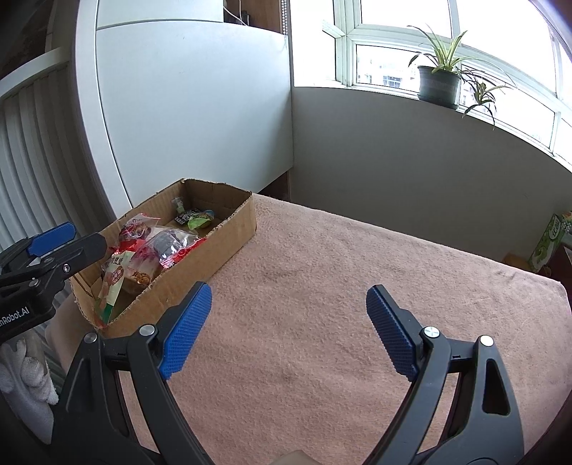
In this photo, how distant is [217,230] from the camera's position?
234 millimetres

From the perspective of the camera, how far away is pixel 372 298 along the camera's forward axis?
0.100 metres

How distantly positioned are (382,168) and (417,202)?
0.174 meters

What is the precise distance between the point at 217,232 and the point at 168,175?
250 mm

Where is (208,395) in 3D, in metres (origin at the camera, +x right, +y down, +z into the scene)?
(-0.069, 0.148, 0.141)

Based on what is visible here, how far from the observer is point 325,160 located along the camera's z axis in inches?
30.24

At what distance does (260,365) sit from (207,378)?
0.167 ft

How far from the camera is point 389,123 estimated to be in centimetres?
58.2

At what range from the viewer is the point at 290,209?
36.5 cm

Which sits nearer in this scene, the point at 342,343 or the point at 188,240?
the point at 342,343

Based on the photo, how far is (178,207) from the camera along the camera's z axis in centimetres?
35.3

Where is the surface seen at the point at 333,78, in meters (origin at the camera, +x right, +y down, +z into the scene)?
(0.286, -0.903, 1.115)

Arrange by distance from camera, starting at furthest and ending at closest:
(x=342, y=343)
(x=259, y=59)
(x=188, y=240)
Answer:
(x=259, y=59) → (x=188, y=240) → (x=342, y=343)

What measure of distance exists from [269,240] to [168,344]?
0.248 metres

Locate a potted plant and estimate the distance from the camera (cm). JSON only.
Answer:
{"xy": [439, 77], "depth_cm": 41.1}

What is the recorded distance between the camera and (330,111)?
0.657 metres

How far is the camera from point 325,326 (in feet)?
0.662

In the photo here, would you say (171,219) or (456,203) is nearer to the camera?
(171,219)

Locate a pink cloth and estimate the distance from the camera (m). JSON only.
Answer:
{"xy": [339, 286], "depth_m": 0.240}
